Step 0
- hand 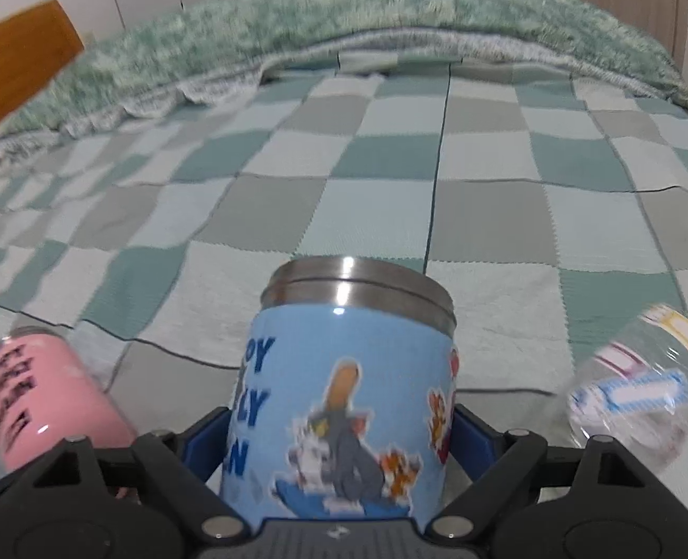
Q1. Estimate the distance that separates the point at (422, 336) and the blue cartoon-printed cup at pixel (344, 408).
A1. 3.1cm

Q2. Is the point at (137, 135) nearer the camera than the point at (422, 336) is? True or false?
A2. false

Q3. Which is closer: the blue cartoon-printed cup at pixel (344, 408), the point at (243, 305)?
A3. the blue cartoon-printed cup at pixel (344, 408)

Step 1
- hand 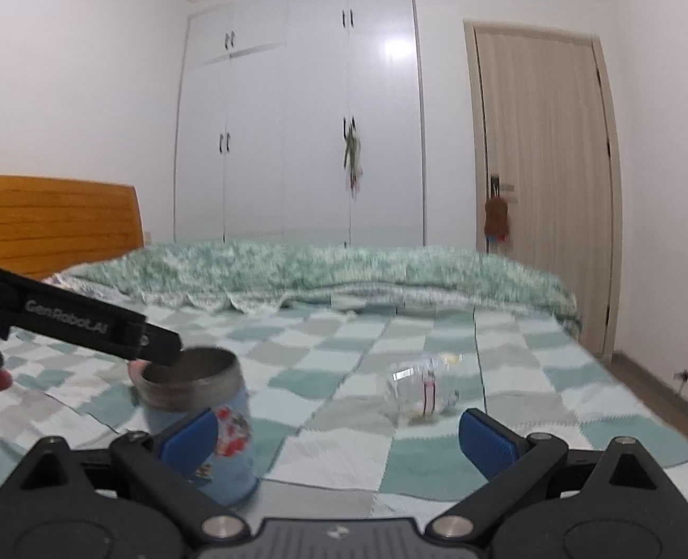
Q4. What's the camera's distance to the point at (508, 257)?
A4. 209.5cm

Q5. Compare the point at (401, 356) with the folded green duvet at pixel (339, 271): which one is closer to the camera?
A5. the point at (401, 356)

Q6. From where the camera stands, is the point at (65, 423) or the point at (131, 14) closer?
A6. the point at (65, 423)

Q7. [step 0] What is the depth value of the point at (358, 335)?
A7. 10.3cm

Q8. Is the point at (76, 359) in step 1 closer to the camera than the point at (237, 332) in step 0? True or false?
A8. false

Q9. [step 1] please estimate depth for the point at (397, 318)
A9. 94.9cm

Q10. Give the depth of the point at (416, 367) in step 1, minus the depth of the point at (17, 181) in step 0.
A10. -18.7cm

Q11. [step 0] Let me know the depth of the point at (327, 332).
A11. 10.3cm

